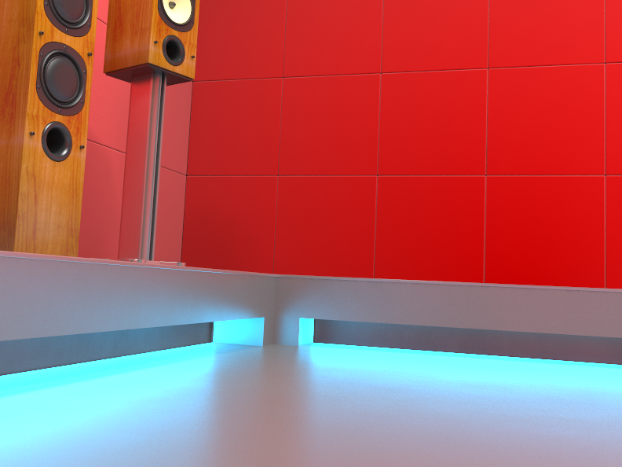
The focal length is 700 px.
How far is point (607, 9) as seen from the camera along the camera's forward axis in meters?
3.08

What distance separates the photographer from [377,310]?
2447 millimetres

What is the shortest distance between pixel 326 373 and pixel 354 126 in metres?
1.82

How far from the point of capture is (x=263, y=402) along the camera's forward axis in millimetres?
1295

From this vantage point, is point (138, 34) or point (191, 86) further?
point (191, 86)

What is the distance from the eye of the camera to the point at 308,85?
3.44 m

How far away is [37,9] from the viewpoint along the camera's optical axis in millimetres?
1666

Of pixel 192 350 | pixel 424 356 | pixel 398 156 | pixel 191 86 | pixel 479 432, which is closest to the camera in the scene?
pixel 479 432

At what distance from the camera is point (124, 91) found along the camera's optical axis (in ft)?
9.81

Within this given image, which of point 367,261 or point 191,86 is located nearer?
point 367,261

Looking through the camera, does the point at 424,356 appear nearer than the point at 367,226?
Yes

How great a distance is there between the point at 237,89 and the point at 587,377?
89.1 inches

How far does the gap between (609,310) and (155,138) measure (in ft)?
5.12

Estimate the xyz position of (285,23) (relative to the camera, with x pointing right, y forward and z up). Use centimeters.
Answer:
(-13, 351, 107)

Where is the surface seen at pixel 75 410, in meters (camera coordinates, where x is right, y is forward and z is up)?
(-0.38, 1.14, -0.29)

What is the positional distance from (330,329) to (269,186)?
101 centimetres

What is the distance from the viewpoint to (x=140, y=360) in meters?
1.86

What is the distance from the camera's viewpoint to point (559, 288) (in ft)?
7.50

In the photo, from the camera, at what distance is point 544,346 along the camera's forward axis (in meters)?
2.47

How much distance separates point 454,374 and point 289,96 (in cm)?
197

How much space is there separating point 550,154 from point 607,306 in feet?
3.40

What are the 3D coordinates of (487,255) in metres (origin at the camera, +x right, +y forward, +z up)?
(0.79, 3.13, -0.10)

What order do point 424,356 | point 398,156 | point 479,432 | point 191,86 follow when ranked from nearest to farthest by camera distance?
point 479,432
point 424,356
point 398,156
point 191,86
